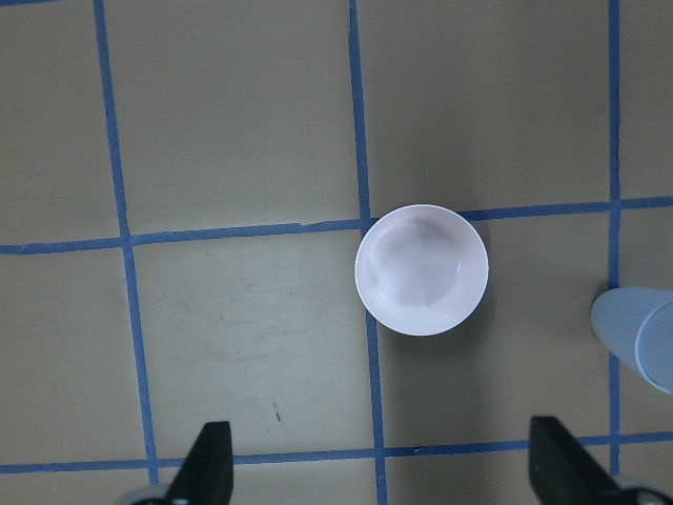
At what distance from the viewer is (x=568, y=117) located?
18.08 inches

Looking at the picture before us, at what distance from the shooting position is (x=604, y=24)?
448 mm

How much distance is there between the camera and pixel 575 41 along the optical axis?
45.1 centimetres

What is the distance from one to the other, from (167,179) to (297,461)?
0.32 meters

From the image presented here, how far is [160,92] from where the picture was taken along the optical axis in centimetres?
46.8

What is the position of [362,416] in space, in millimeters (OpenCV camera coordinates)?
(24, 166, 500)

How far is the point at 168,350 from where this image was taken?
1.637 ft

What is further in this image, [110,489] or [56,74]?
[110,489]

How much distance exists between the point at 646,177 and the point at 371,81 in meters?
0.28

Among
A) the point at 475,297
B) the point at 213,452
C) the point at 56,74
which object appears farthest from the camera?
the point at 56,74

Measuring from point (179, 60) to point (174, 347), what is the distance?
283mm

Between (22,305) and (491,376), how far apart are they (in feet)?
1.58

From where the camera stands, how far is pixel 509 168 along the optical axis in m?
0.47

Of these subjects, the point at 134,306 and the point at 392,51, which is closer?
the point at 392,51

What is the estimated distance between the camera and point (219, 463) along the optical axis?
0.13 meters

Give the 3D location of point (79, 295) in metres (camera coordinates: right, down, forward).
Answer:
(-0.264, 0.041, 0.495)

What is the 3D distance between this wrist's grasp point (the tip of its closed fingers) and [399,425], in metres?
0.36

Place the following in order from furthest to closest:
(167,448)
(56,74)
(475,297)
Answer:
1. (167,448)
2. (56,74)
3. (475,297)

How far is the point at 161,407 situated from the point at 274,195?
0.25 m

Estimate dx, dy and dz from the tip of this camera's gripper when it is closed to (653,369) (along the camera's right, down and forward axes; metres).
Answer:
(0.231, 0.032, 0.216)

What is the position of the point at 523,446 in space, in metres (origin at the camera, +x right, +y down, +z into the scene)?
(0.188, 0.196, 0.498)

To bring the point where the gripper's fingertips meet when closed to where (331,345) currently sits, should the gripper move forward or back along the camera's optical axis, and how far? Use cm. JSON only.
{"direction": "forward", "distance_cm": 33.3}

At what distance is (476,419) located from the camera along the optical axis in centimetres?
49.7

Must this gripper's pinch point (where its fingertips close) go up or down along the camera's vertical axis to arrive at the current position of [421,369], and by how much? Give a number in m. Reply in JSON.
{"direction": "down", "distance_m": 0.059}

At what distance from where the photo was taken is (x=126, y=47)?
464 mm

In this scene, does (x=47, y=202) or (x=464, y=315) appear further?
(x=47, y=202)

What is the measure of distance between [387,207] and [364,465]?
26.7 centimetres
